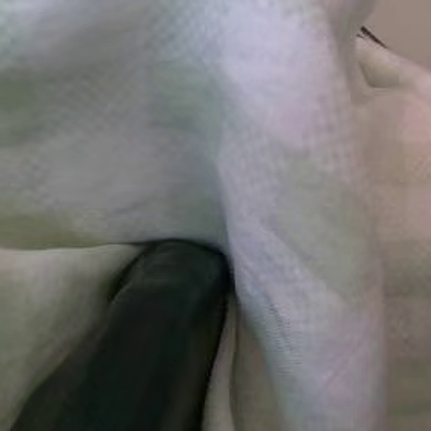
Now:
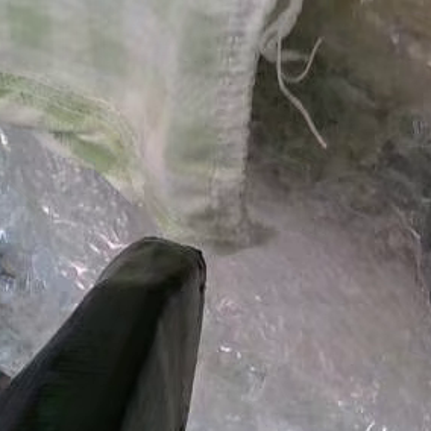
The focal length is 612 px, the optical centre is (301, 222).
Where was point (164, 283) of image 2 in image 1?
on the gripper
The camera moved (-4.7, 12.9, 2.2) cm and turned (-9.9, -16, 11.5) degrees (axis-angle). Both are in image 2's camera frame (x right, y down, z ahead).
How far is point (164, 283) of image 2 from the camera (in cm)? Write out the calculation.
Same point in image 1: it moves with the camera, so can't triangulate
Estimated depth ≈ 8.4 cm
